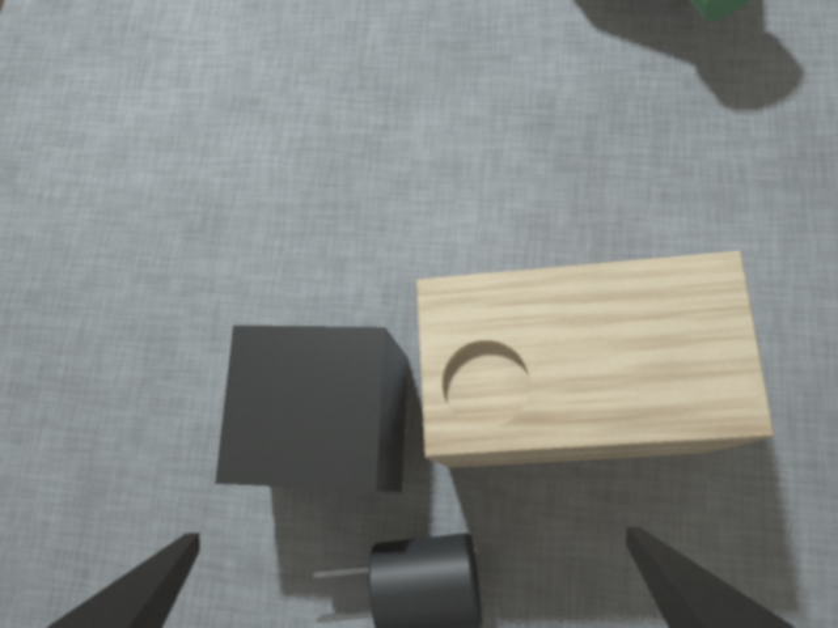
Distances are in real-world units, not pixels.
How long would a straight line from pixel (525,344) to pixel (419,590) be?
7.8 cm

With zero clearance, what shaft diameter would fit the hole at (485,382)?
2.2 cm

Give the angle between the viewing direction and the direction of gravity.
17°

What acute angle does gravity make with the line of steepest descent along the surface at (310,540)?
90°

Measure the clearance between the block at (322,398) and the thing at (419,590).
1.4 cm

